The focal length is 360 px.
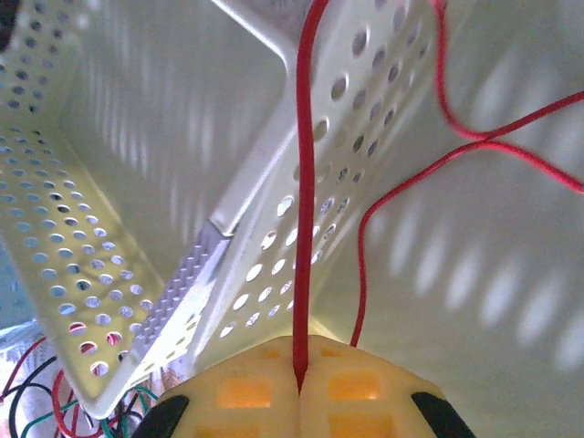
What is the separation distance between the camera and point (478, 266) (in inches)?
6.24

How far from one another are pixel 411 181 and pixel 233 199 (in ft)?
0.298

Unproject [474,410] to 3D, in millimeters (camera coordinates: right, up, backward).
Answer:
(84, -89, -164)

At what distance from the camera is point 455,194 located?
0.160 m

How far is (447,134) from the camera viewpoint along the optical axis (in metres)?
0.160

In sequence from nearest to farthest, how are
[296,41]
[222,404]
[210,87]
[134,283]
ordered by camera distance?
1. [222,404]
2. [296,41]
3. [210,87]
4. [134,283]

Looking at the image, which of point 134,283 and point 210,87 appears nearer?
point 210,87

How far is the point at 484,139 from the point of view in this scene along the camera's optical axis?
0.153m

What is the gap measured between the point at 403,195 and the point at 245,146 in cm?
10.2

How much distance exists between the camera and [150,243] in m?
0.277

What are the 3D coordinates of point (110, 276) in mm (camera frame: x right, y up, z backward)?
(-132, -42, -254)

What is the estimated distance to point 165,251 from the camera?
10.53 inches

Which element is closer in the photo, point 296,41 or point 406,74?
point 296,41

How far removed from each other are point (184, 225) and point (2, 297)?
0.543ft

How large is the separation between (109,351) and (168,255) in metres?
0.077

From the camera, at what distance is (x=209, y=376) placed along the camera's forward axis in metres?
0.069

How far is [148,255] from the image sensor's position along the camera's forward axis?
0.918ft
